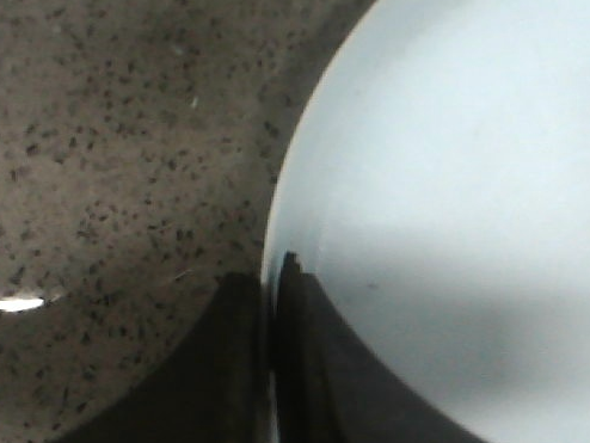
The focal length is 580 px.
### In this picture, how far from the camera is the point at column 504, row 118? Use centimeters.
14.3cm

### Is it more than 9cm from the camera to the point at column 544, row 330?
yes

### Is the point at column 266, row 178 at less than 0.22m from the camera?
yes

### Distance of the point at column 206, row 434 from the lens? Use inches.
2.6in

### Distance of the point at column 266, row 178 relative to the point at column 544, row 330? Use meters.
0.077m

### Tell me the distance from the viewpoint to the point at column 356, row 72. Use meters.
0.137m

